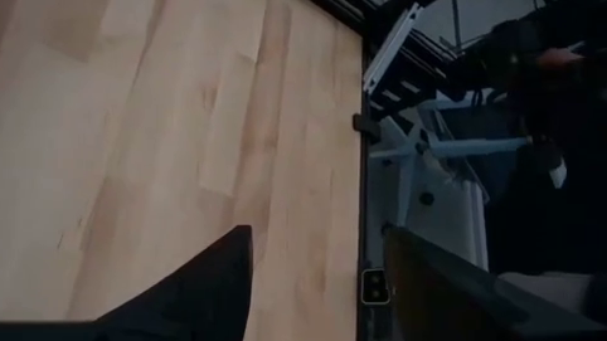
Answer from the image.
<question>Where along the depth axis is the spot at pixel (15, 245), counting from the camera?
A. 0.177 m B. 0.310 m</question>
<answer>B</answer>
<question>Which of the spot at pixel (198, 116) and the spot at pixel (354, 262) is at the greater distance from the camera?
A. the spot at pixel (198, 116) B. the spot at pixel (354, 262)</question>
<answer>B</answer>
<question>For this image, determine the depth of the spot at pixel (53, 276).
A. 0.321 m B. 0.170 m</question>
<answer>A</answer>
